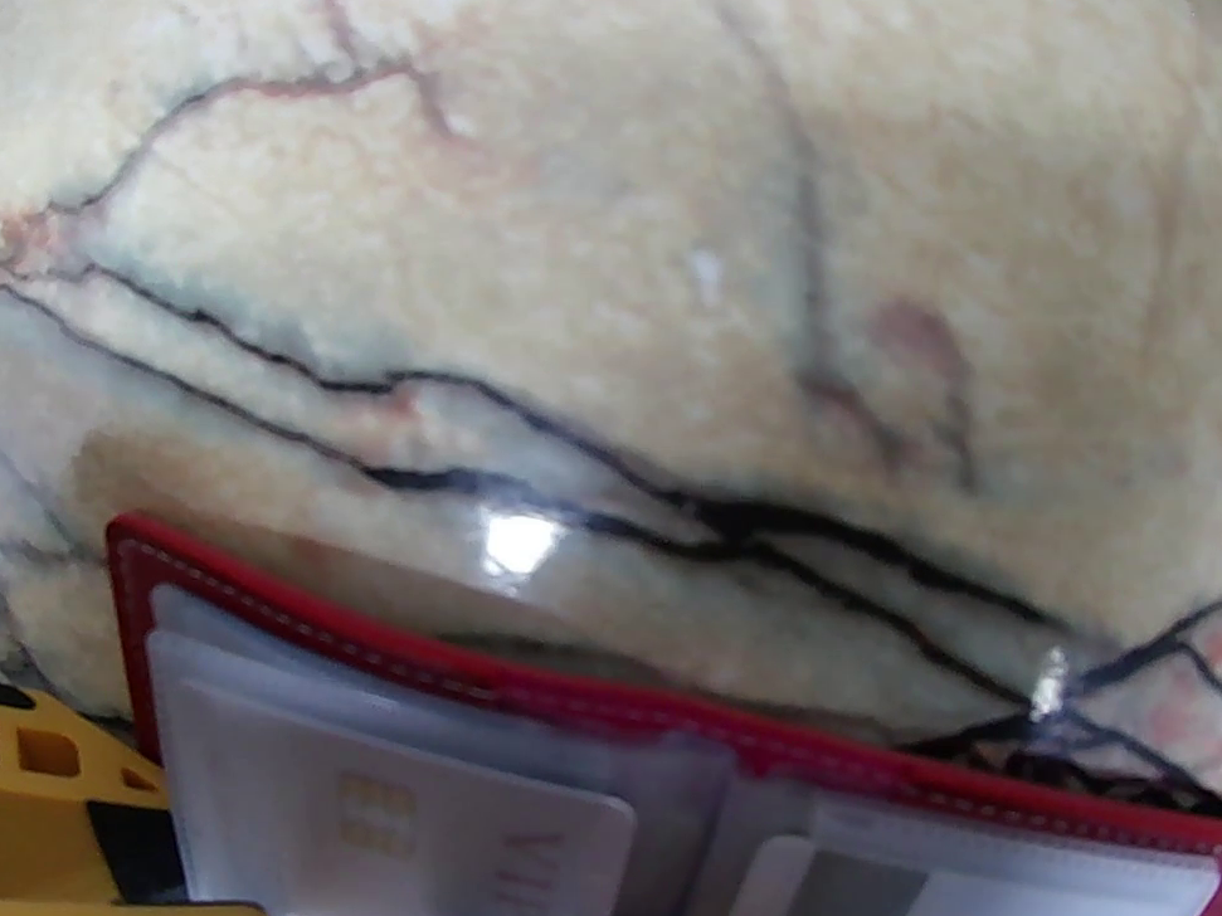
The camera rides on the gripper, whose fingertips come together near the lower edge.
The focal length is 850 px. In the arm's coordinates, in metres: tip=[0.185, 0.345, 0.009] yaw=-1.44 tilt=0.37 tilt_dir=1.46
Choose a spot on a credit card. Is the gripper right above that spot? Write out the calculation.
Credit card: pixel (475, 842)
Where the gripper would land: (541, 906)
Offset right in the picture: about -0.007 m
Offset up in the picture: about 0.011 m
Picture right, in the arm's axes = (cos(yaw), sin(yaw)) = (cos(-1.44), sin(-1.44)) = (0.130, -0.991)
Picture up, in the arm's axes = (-sin(yaw), cos(yaw)) = (0.991, 0.130)
Move = offset right * picture right + offset up * picture up = -0.007 * (0.130, -0.991) + 0.011 * (0.991, 0.130) = (0.010, 0.008) m
New position = tip + move = (0.185, 0.345) + (0.010, 0.008) = (0.195, 0.353) m
Length of the move = sqrt(0.010^2 + 0.008^2) = 0.013 m
Lined up (within 0.02 m)? 0.013 < 0.02, so yes
